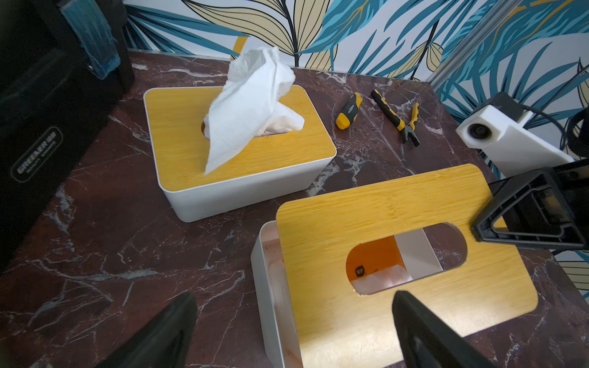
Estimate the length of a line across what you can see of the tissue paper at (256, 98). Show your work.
Real size ~ 8.9 cm
Opposite edges: (204, 123), (293, 81)
Size in the image = sqrt((293 - 204)**2 + (123 - 81)**2) = 98 px
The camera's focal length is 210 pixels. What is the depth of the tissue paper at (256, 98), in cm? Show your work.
Depth = focal length * real size / size in the image = 210 * 8.9 / 98 = 19.1 cm
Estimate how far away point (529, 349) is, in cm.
35.0
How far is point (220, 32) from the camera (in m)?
0.421
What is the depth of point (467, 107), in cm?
67.1
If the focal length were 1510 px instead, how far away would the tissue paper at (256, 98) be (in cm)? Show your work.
Depth = focal length * real size / size in the image = 1510 * 8.9 / 98 = 137.1 cm
